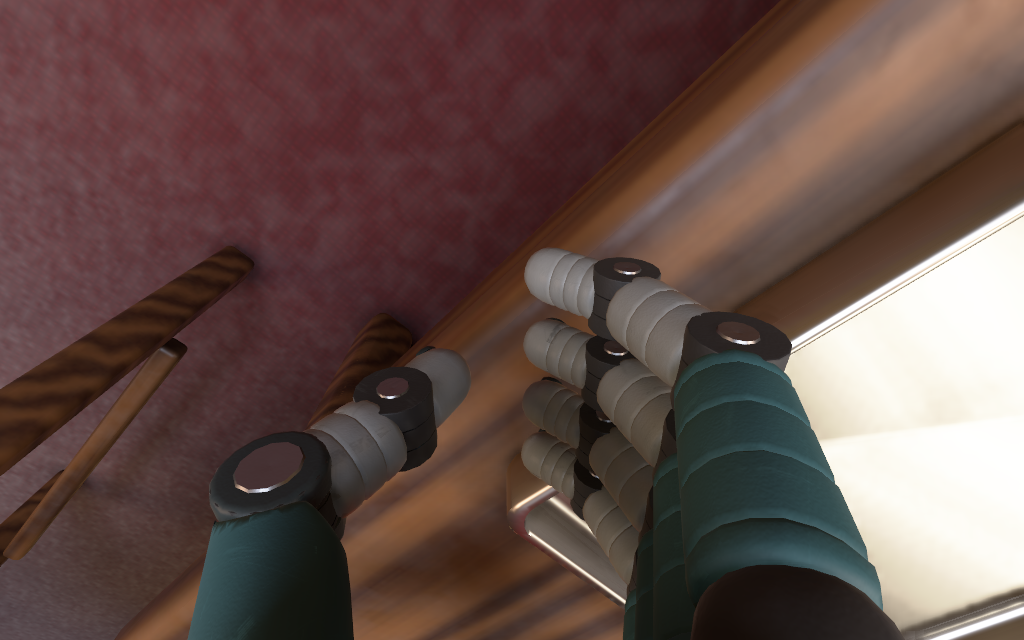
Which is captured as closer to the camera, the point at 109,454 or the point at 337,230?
the point at 337,230

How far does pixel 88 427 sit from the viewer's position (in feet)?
2.918

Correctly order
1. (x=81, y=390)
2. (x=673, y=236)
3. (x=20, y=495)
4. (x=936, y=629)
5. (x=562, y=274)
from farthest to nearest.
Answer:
(x=20, y=495) → (x=81, y=390) → (x=936, y=629) → (x=673, y=236) → (x=562, y=274)

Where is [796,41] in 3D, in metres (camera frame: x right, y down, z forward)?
(0.097, -0.095, 0.152)

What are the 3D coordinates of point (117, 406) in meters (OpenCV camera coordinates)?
(-0.555, 0.122, 0.626)

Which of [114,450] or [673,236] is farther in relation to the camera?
[114,450]

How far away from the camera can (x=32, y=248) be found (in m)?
0.708

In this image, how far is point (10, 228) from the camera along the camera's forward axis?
69.2cm

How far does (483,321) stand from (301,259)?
0.626 m

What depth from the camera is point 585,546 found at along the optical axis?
0.238m

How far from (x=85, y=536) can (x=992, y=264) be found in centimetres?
157.7

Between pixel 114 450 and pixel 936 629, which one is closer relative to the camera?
pixel 936 629

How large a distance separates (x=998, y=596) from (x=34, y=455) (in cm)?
145.7

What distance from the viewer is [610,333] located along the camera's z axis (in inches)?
4.29

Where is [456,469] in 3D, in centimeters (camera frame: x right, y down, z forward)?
(-2.9, 7.9, 23.5)

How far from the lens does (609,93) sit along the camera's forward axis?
0.615 m

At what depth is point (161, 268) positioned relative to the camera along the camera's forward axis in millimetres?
728

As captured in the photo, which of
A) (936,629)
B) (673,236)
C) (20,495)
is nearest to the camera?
(673,236)

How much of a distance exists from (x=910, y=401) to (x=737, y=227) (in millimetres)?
128

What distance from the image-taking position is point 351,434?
104 millimetres

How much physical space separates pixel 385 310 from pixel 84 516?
923 mm

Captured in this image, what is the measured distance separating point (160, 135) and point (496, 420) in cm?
71.2

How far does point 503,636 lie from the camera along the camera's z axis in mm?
318
